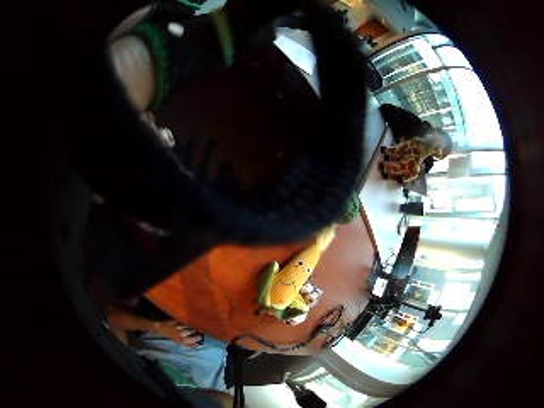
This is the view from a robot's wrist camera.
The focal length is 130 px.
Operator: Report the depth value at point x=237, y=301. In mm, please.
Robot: Roughly 233 millimetres from the viewpoint.
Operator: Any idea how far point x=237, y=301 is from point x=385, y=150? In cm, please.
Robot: It's about 82.3 centimetres.
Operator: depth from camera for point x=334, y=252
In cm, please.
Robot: Its depth is about 35.6 centimetres.
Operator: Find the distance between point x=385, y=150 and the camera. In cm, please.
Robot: It's roughly 48.6 centimetres from the lens.
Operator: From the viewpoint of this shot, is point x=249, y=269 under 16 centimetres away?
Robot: No.
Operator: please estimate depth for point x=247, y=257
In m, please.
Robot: 0.248 metres or so.
